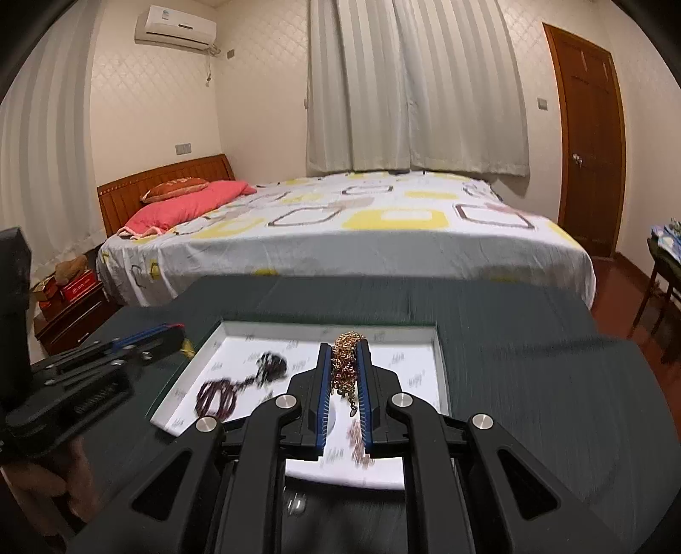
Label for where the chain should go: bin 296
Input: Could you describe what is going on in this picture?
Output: A black gripper is holding a bunched-up, gold-coloured chain over a shallow white tray on a dark cloth-covered surface. Other strands of what looks like jewellery lie in the tray, and another black gripper is visible at the left. Behind is a bedroom with a large bed, pale curtains, a wooden door and an air conditioner on the wall.
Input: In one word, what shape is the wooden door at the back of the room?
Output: Rectangular
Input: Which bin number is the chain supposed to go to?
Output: Bin 296
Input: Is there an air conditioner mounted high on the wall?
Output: Yes, there is a white one high on the wall at the left.
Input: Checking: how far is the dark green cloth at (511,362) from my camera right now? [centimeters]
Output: 27.7 cm
